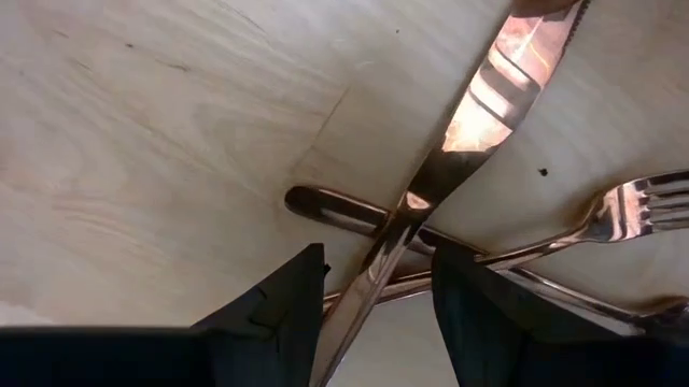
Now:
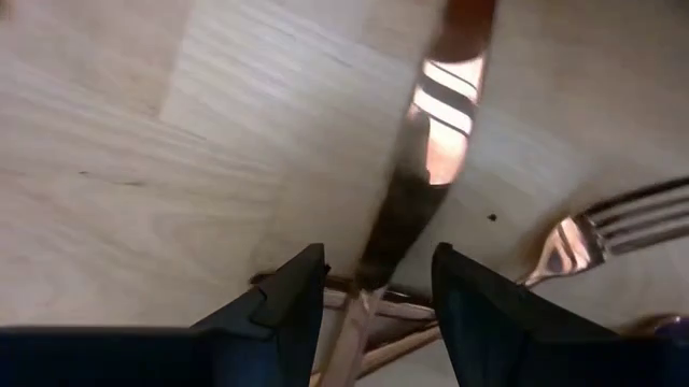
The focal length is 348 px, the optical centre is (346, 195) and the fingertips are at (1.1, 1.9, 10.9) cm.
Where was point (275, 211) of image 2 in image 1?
[326, 125]
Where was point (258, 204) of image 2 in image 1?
[310, 115]
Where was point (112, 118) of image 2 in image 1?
out of view
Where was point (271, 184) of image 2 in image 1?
[328, 95]
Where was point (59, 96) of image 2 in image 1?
out of view
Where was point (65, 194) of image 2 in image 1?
[106, 65]
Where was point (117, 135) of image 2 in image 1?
[171, 10]
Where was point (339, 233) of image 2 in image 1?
[387, 158]
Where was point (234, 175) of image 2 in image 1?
[290, 78]
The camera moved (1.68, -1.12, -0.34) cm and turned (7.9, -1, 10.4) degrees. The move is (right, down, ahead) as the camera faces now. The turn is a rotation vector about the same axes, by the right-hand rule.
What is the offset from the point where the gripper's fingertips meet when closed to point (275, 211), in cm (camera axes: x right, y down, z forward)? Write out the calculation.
In image 1: (326, 125)
Lens distortion: small
Without the rotation = (326, 125) rotated by (-7.9, 1, -10.4) degrees = (325, 178)
Parallax in x = 325 - 275 = 50 px
Pixels from centre = 325 - 346 = -21 px
Depth = (focal length * move right - pixels from centre * move ahead) / parallax = (348 * 1.68 - (-21) * (-0.34)) / 50 = (584.64 - 7.14) / 50 = 577.5 / 50 = 11.6 cm
Right of the camera = (x - centre x) * depth / focal length = (275 - 346) * 11.6 / 348 = -2.4 cm
Down from the camera = (y - centre y) * depth / focal length = (211 - 195) * 11.6 / 348 = 0.5 cm
Offset = (right, down, depth) - fingertips = (-2.4, 0.5, 11.6) - (1.1, 1.9, 10.9) = (-3.5, -1.4, 0.7) cm
If I closed now, would that point be between the fingertips? maybe
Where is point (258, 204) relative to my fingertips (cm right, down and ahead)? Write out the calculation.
In image 1: (310, 115)
Lens distortion: small
Without the rotation = (310, 115) rotated by (-7.9, 1, -10.4) degrees = (308, 171)
Parallax in x = 308 - 258 = 50 px
Pixels from centre = 308 - 346 = -38 px
Depth = (focal length * move right - pixels from centre * move ahead) / parallax = (348 * 1.68 - (-38) * (-0.34)) / 50 = (584.64 - 12.92) / 50 = 571.72 / 50 = 11.4 cm
Right of the camera = (x - centre x) * depth / focal length = (258 - 346) * 11.4 / 348 = -2.9 cm
Down from the camera = (y - centre y) * depth / focal length = (204 - 195) * 11.4 / 348 = 0.3 cm
Offset = (right, down, depth) - fingertips = (-2.9, 0.3, 11.4) - (1.1, 1.9, 10.9) = (-4.0, -1.6, 0.5) cm
If I closed now, would that point be between the fingertips? maybe
